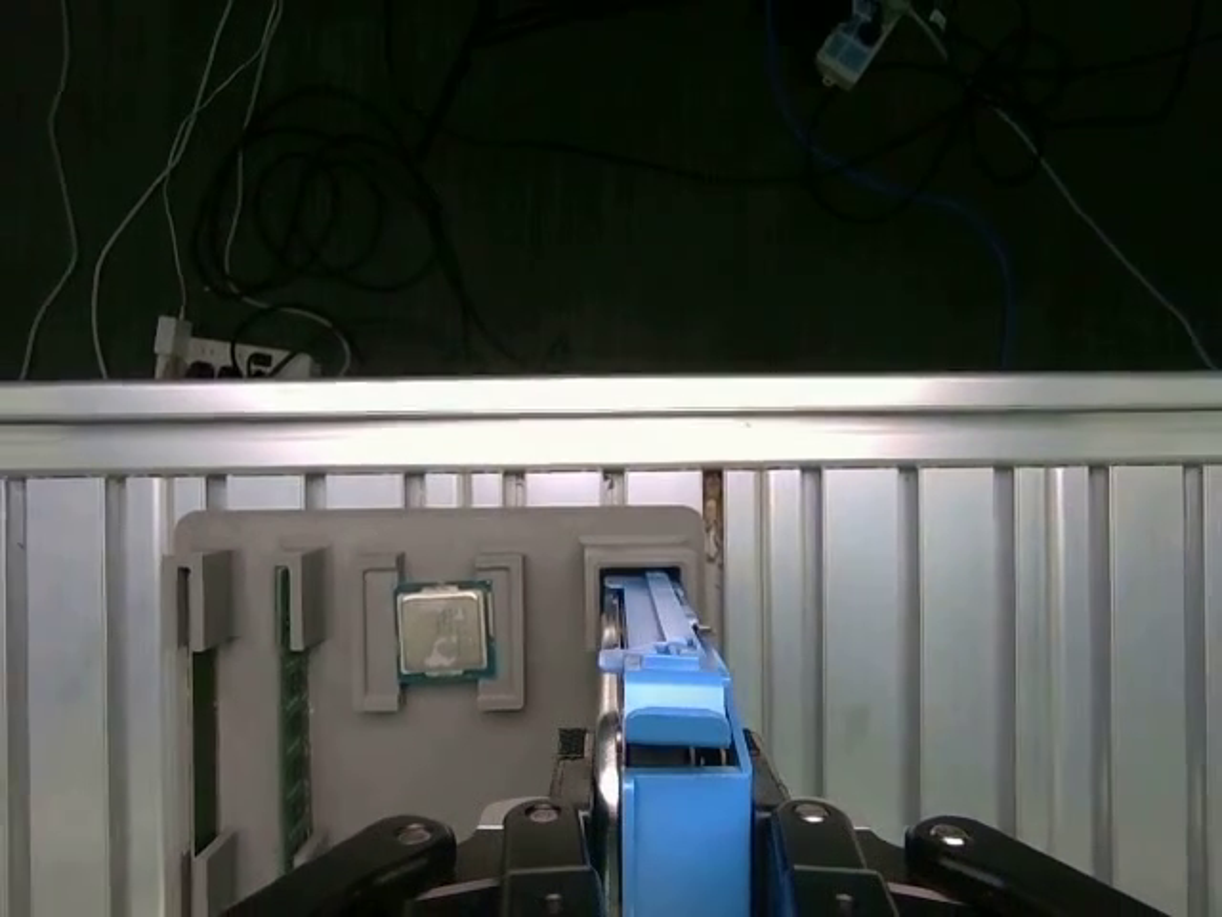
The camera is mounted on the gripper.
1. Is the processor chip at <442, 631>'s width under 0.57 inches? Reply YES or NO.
NO
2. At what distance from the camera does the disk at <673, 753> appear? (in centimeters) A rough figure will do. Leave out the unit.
13
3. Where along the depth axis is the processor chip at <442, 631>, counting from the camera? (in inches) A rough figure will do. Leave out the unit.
11
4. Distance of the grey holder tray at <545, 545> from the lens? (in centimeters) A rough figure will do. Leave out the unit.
30
